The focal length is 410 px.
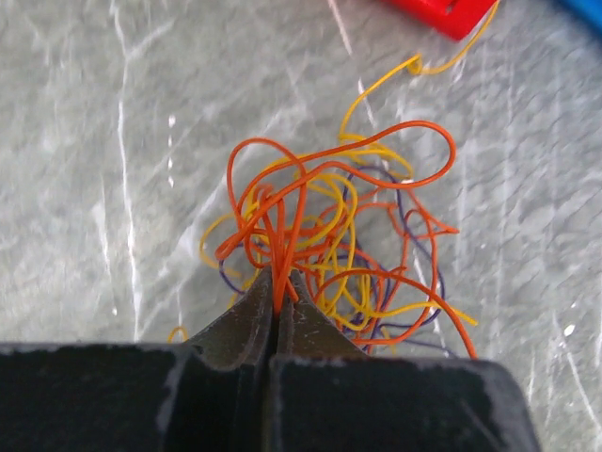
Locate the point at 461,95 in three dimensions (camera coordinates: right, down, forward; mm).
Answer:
(93, -75, 234)

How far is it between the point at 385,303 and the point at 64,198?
16.9 centimetres

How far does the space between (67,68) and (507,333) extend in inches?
10.84

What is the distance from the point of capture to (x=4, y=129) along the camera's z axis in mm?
182

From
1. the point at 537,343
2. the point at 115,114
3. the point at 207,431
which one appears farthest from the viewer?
the point at 537,343

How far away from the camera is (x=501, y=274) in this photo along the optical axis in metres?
0.240

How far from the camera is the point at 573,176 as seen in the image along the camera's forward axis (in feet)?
0.826

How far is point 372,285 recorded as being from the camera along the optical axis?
0.220 metres

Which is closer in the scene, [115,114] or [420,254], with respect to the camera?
[115,114]

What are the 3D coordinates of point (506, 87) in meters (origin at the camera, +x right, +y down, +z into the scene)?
(0.123, -0.083, 0.241)

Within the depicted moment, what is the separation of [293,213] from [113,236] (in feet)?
0.290

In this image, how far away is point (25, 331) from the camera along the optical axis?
18.4 cm

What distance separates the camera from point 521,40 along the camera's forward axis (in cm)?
24.4

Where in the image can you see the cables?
[336, 240]

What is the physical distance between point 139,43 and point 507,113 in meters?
0.207

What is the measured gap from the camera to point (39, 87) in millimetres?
185

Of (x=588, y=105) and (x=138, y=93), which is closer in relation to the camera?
(x=138, y=93)

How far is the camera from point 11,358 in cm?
3.3
